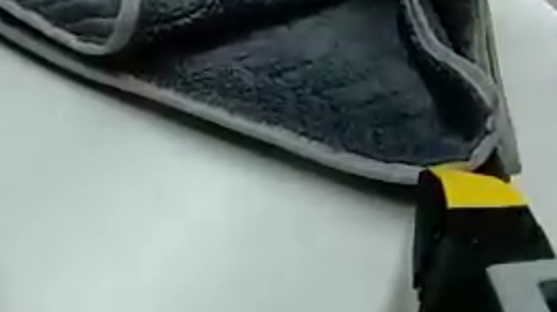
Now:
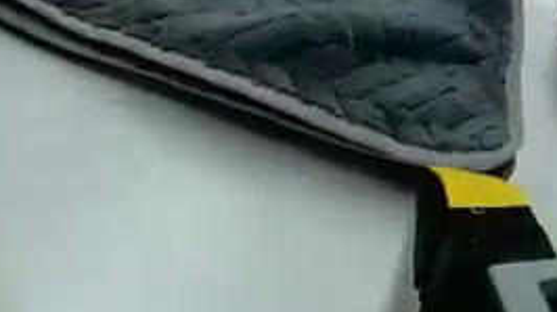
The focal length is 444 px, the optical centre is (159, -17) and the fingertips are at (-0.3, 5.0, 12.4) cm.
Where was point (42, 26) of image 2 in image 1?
[59, 52]
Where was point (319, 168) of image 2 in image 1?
[318, 184]
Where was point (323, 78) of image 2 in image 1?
[320, 101]
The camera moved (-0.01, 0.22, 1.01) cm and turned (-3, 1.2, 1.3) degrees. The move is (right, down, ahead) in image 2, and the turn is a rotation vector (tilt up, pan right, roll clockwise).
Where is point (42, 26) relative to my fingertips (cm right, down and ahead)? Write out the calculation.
Match in image 1: (59, 52)
Lens distortion: small
Without the rotation = (59, 52) rotated by (3, -1.2, -1.3) degrees = (51, 31)
Disparity in x = 51 - 42 = 9 px, too small to triangulate
Depth by eye ≈ 21.2 cm
Right of the camera = (x - centre x) · depth / focal length = (42 - 159) · 21.2 / 444 = -5.6 cm
Down from the camera = (y - centre y) · depth / focal length = (26 - (-17)) · 21.2 / 444 = 2.1 cm
From the fingertips = (right, down, depth) - fingertips = (-5.6, 2.1, 21.2) - (-0.3, 5.0, 12.4) = (-5.3, -2.9, 8.8) cm
Is that point where the fingertips would close? no
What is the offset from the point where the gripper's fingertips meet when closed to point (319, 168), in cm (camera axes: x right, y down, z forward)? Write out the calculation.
Match in image 1: (318, 184)
Lens distortion: too large to triangulate
Depth by eye ≈ 15.2 cm
Right of the camera ≈ 6.1 cm
Down from the camera ≈ 7.1 cm
From the fingertips = (right, down, depth) - fingertips = (6.1, 7.1, 15.2) - (-0.3, 5.0, 12.4) = (6.4, 2.1, 2.8) cm
Is that point where the fingertips would close? no
